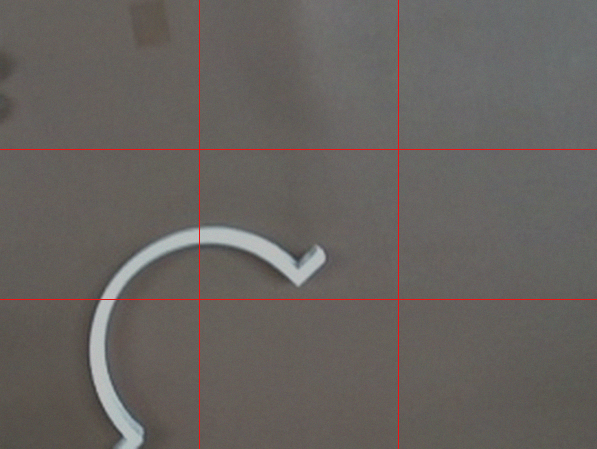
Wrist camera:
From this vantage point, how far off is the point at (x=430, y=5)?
0.579 m
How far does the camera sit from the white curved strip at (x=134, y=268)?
0.563 m
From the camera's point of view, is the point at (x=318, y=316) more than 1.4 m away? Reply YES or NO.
NO
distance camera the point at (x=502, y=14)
0.585 m
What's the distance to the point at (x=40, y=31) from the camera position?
0.551 m
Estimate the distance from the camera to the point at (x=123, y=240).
0.568 m
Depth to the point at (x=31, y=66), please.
0.552 m
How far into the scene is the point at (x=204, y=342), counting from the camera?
0.579 m
